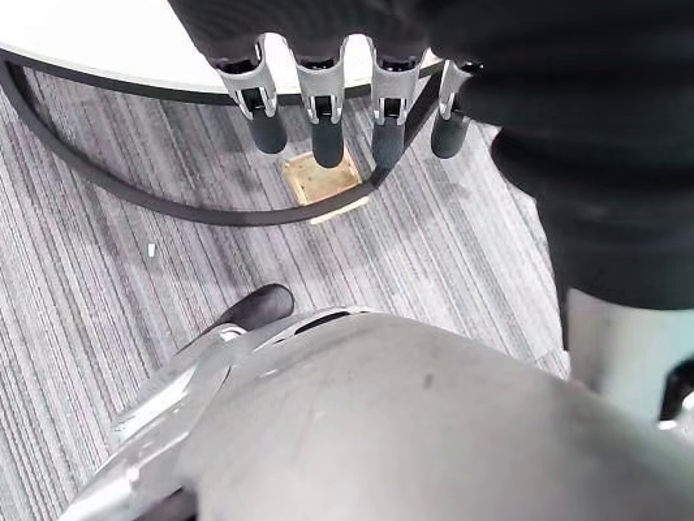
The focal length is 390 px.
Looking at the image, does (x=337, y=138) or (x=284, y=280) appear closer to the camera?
(x=337, y=138)

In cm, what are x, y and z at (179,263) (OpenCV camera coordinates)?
(-23.0, 0.4, 55.9)

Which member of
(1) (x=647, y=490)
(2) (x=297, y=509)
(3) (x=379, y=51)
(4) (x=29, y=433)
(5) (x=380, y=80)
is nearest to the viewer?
(1) (x=647, y=490)

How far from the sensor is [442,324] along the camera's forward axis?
596mm

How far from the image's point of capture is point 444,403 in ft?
0.351

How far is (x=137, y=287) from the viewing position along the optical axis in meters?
0.549

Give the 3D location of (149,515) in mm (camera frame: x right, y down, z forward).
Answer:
(-62, 80, 129)

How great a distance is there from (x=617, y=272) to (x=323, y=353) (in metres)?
0.111

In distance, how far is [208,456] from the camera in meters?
0.140

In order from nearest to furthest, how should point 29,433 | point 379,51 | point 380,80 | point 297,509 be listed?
point 297,509
point 379,51
point 380,80
point 29,433

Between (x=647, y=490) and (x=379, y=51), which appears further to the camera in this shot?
(x=379, y=51)

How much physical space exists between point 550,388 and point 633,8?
0.275ft

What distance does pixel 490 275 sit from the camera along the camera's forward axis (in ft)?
2.039

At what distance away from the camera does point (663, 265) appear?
63 mm

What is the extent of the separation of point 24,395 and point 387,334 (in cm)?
57.4

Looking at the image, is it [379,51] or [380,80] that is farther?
[380,80]

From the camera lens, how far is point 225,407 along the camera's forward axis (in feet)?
0.539

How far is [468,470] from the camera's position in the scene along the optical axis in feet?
0.292

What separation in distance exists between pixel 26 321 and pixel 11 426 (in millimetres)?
129

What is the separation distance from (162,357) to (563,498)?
1.807 feet

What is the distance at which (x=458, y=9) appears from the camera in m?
0.058

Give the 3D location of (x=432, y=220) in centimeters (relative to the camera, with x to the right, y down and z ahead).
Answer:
(13.9, -6.4, 62.2)

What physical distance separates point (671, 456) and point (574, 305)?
0.117ft
